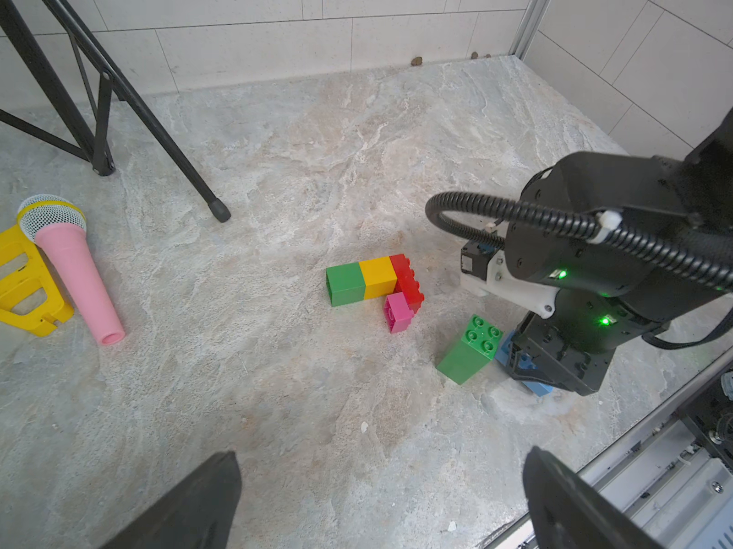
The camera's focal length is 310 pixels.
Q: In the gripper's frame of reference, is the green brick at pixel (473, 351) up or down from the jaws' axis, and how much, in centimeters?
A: Down: 8.2 centimeters
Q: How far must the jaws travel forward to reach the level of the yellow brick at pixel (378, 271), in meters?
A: 0.255 meters
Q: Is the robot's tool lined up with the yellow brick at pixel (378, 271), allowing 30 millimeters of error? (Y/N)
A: N
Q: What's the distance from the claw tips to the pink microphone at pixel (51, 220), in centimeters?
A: 41.2 centimeters
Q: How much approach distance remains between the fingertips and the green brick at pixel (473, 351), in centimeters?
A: 15.7 centimeters
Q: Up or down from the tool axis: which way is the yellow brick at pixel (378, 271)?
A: Down
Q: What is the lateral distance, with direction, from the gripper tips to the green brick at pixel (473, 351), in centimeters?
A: Right: 8.0 centimeters
